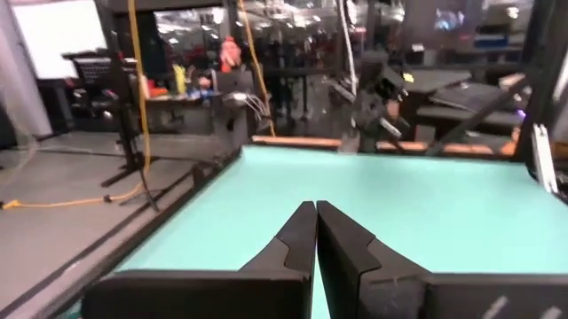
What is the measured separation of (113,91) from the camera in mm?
2243

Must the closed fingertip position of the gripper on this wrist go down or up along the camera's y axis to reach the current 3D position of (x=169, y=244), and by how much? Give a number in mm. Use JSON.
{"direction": "down", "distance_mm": 118}

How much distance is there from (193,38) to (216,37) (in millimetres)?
310

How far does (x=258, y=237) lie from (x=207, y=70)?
2.50m

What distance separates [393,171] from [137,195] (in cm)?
241.9

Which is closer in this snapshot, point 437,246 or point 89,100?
point 437,246

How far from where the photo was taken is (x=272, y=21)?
136.47 inches

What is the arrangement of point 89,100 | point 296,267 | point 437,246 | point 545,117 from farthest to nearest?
point 89,100, point 545,117, point 437,246, point 296,267

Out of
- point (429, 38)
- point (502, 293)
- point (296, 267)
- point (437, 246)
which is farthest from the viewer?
point (429, 38)

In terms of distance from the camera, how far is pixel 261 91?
250.9cm

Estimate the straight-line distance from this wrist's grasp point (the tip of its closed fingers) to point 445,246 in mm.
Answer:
432

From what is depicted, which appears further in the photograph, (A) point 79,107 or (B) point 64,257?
(A) point 79,107

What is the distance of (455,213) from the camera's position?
530 millimetres

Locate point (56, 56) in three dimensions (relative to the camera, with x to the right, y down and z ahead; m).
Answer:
(-3.120, -1.442, 3.853)

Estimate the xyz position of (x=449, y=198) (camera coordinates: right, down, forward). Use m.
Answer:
(0.333, 0.073, 0.584)

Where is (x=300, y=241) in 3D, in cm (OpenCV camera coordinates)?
(0.3, 2.0, 7.2)

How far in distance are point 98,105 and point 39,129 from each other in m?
2.77

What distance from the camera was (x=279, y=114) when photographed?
12.371 feet

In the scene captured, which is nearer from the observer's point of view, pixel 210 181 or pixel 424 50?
pixel 210 181

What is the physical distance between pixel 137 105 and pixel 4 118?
2676 millimetres

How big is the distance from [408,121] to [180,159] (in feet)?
8.93

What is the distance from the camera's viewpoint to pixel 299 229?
7.9cm

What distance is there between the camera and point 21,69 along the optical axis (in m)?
3.94

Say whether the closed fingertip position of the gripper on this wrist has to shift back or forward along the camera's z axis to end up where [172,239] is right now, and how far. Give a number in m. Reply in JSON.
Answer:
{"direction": "forward", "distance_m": 0.381}

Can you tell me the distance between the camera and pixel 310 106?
368.1 cm

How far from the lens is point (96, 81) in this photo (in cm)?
226.1

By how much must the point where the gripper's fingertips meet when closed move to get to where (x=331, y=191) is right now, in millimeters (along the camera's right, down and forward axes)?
(88, 45, 518)
